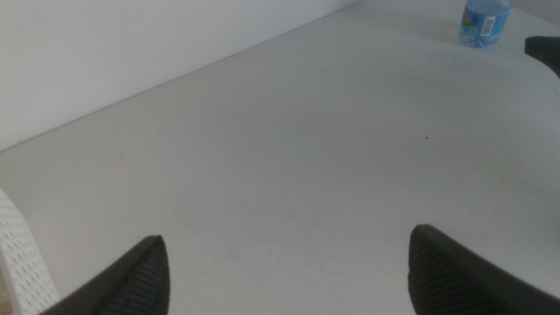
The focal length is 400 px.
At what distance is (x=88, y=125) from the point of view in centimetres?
62.9

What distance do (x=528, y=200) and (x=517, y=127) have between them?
12.1cm

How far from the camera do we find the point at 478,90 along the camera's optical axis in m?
0.58

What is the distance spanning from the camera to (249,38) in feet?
2.36

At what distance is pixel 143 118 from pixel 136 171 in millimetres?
115

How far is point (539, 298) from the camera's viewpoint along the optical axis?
76mm

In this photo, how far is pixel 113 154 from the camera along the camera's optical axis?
576 mm

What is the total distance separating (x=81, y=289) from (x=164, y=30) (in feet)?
1.96

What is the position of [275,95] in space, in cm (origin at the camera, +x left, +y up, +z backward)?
(0.7, 9.9, -63.3)

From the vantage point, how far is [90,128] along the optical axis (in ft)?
2.04

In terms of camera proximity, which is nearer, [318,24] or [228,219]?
[228,219]

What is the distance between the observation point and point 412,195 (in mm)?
470

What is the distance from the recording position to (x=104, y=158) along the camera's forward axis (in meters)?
0.57

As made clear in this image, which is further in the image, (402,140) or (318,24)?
(318,24)

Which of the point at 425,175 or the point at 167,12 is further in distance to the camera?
the point at 167,12

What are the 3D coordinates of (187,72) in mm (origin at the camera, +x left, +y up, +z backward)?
(160, 149, -692)

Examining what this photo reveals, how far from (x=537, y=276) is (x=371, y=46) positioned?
444 mm

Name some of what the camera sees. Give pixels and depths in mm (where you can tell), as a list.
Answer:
- distant water bottle (486, 21)
- dustbin wall (21, 262): 377 mm
